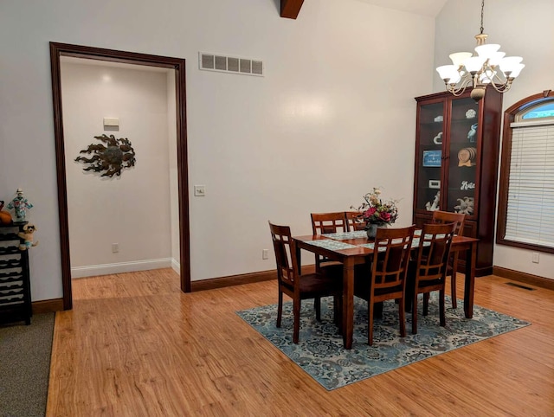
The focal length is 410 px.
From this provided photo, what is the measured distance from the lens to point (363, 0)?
5.25 meters

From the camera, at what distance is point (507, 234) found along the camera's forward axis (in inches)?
202

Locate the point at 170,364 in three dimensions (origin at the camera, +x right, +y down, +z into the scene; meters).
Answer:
(-0.76, 1.12, 2.91)

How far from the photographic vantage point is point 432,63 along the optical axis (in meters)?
5.94

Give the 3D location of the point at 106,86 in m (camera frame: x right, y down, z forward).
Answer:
(-2.15, -1.54, 5.14)

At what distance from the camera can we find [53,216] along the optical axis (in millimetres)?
3846

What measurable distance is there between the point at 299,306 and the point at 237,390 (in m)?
0.84

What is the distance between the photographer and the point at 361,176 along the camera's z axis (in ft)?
18.2

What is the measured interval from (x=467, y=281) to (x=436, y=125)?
272 cm

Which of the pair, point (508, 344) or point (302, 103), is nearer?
point (508, 344)

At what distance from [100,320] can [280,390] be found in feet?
6.62

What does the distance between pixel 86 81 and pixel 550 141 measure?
5.54 metres

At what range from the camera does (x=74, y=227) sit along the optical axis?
16.8 feet

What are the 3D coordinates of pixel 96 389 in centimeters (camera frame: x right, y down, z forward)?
(-115, 116, 259)

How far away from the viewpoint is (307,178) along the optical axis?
5.16 m

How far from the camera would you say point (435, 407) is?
94.0 inches

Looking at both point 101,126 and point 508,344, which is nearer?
point 508,344

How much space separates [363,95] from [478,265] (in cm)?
265

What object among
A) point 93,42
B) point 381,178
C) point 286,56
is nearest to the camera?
point 93,42

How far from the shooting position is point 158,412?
2.36 m

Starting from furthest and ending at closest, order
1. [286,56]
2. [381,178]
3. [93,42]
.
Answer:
[381,178]
[286,56]
[93,42]

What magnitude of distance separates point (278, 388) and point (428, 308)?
1985 mm

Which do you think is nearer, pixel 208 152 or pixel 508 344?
pixel 508 344
